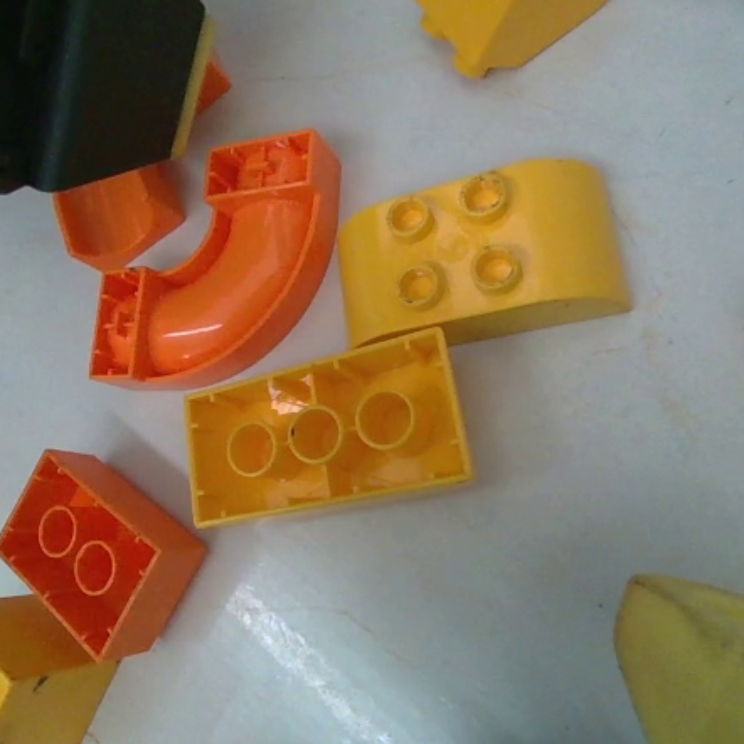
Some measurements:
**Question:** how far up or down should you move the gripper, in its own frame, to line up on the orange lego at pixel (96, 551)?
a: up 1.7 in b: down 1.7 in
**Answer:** b

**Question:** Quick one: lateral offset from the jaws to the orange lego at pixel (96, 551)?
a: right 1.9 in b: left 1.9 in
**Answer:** b

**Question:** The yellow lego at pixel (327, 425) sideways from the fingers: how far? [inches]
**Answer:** Right 0.3 in.

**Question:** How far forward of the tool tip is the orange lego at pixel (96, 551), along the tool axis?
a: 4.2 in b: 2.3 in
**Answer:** b

